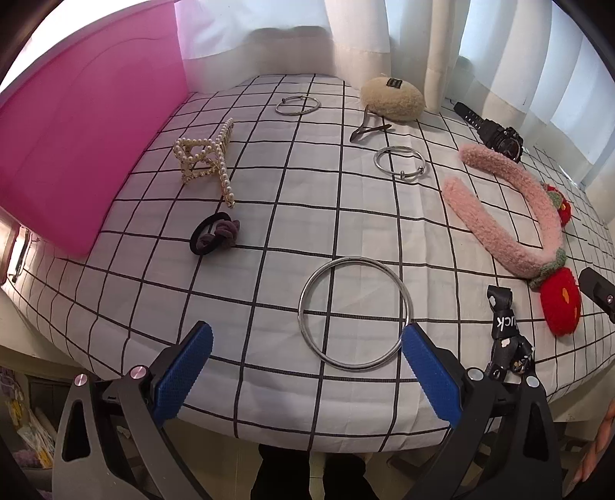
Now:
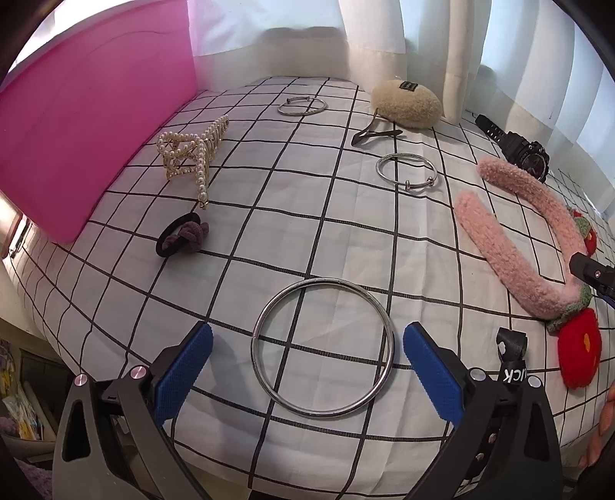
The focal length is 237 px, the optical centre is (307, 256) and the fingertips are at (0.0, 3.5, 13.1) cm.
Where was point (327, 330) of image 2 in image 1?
[358, 298]
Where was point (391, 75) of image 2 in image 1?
[377, 72]
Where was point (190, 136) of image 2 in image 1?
[204, 141]
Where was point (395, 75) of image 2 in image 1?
[381, 73]
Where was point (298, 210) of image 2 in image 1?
[316, 203]
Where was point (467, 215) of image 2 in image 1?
[454, 197]
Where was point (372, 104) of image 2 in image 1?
[362, 100]
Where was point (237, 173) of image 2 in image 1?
[254, 173]
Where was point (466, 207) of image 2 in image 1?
[452, 190]
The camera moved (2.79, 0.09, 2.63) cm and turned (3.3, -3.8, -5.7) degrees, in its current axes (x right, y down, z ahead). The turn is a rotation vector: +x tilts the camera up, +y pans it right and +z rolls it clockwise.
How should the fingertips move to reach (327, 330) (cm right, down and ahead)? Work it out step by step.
Same point in image 1: (358, 298)
Lens distortion: small
Corrected for the turn = (358, 298) rotated by (-3.3, 3.8, 5.7) degrees = (370, 319)
Parallax in x = 370 - 327 = 43 px
Pixels from centre = 370 - 307 = 63 px
Depth = (focal length · move right - pixels from centre · move ahead) / parallax = (237 · 2.79 - 63 · 2.63) / 43 = (661.23 - 165.69) / 43 = 495.54 / 43 = 11.5 cm
Right of the camera = (x - centre x) · depth / focal length = (327 - 307) · 11.5 / 237 = 1.0 cm
Down from the camera = (y - centre y) · depth / focal length = (330 - 256) · 11.5 / 237 = 3.6 cm
From the fingertips = (right, down, depth) - fingertips = (1.0, 3.6, 11.5) - (0.0, 3.5, 13.1) = (1.0, 0.1, -1.6) cm
Between the fingers? yes
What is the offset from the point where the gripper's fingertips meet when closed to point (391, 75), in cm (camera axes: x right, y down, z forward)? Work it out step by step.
Same point in image 1: (377, 72)
Lens distortion: large, but it has little effect on this depth
Corrected for the turn = (377, 72) rotated by (-3.3, 3.8, 5.7) degrees = (408, 97)
Parallax in y = 97 - 75 = 22 px
Pixels from centre = 97 - 256 = -159 px
Depth = (focal length · move down - pixels from centre · move ahead) / parallax = (237 · 0.09 - (-159) · 2.63) / 22 = (21.33 - (-418.17)) / 22 = 439.5 / 22 = 20.0 cm
Right of the camera ≈ 9.6 cm
Down from the camera ≈ -20.9 cm
From the fingertips = (right, down, depth) - fingertips = (9.6, -20.9, 20.0) - (0.0, 3.5, 13.1) = (9.6, -24.4, 6.9) cm
Between the fingers? no
